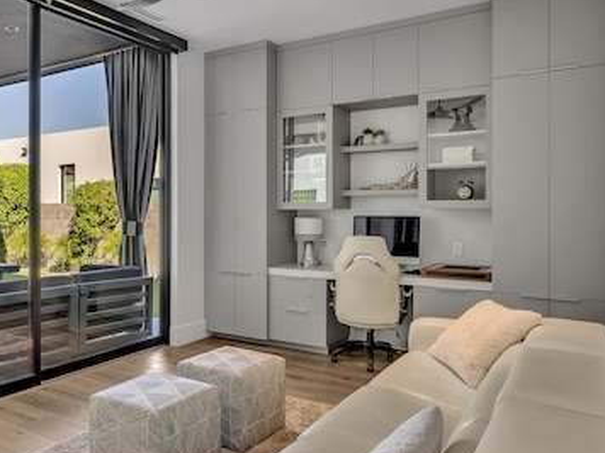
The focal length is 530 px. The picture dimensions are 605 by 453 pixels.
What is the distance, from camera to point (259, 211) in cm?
497

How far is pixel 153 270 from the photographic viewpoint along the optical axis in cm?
485

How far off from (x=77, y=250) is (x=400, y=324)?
2.82m

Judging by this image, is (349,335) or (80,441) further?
(349,335)

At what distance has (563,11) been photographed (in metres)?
3.84

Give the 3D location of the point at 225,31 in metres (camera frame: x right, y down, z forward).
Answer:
(-0.70, -1.74, 4.61)

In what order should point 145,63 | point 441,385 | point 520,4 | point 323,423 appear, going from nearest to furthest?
point 323,423
point 441,385
point 520,4
point 145,63

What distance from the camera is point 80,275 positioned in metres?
4.25

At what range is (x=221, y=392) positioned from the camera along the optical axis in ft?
8.84

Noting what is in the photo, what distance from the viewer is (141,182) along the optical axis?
4.71 metres

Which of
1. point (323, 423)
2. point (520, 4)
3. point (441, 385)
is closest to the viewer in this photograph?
point (323, 423)

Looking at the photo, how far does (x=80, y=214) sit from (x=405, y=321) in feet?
9.50

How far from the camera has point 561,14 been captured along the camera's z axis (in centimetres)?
385

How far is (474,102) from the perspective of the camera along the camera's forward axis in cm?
446

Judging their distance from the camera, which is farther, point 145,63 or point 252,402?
point 145,63

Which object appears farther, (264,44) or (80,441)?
(264,44)

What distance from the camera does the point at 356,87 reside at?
4.74 m

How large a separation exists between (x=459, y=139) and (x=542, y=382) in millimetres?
3036

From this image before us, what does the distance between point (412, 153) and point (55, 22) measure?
317cm

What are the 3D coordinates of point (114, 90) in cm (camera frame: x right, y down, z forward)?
(-167, -121, 450)

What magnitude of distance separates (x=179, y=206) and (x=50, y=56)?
1.71 metres

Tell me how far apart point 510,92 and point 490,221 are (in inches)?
42.6

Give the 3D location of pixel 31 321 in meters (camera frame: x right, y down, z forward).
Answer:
(-1.96, 0.69, 3.62)
